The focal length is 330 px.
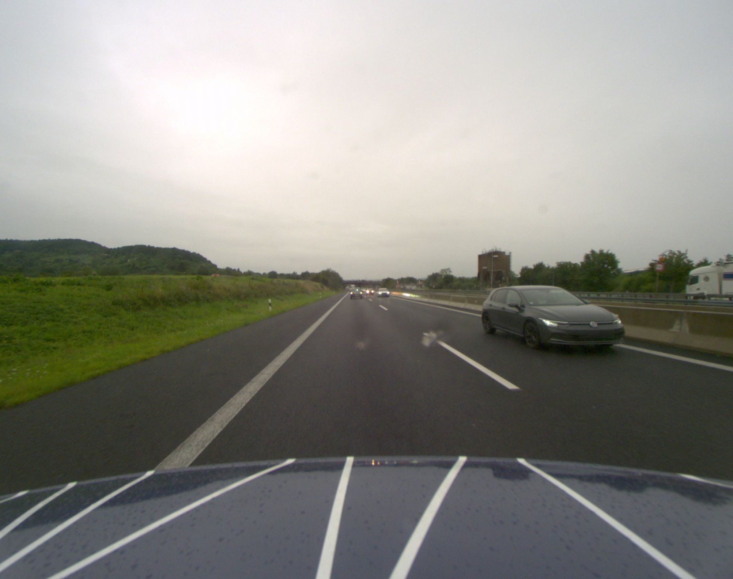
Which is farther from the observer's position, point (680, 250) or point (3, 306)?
point (680, 250)

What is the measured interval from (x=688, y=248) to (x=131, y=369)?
77.3m

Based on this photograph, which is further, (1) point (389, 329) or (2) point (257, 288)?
(2) point (257, 288)

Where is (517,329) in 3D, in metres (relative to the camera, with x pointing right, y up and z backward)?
(3.79, -1.01, -8.62)

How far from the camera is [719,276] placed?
30066mm

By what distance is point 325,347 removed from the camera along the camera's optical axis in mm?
9311

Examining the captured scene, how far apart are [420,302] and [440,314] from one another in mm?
12180

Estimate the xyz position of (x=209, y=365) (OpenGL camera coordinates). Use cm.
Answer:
(-363, -174, -748)

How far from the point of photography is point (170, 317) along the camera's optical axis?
15630 mm

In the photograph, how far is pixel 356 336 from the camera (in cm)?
1125

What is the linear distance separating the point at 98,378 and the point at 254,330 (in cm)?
721

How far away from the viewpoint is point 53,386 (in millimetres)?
5608

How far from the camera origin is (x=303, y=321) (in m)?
16.6

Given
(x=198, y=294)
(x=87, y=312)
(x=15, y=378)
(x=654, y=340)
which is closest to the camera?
(x=15, y=378)

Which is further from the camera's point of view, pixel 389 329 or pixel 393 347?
pixel 389 329

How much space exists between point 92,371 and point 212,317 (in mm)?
12378

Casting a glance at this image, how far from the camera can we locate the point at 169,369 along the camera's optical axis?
717 cm

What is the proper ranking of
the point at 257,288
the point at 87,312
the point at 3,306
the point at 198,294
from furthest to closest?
1. the point at 257,288
2. the point at 198,294
3. the point at 87,312
4. the point at 3,306

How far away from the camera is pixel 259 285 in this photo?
38.4 m

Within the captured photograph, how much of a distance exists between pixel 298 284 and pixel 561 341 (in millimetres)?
56870

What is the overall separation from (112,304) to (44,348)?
5.32 meters

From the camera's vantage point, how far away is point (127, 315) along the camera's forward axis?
13374 mm

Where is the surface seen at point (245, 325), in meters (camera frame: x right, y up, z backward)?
(-5.64, -1.66, -15.12)
